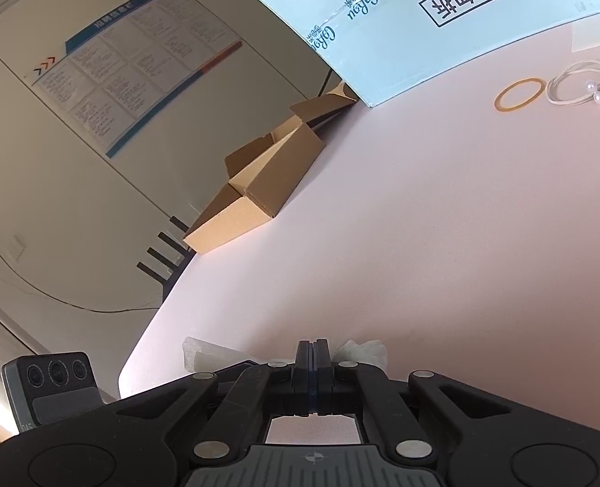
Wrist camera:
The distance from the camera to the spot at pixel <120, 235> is 58.4 in.
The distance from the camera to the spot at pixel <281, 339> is 8.6 in.
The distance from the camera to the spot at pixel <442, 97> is 11.8 in.
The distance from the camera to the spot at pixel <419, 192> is 8.4 in.
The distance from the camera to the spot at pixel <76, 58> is 55.4 in.
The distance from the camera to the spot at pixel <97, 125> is 57.8 in.
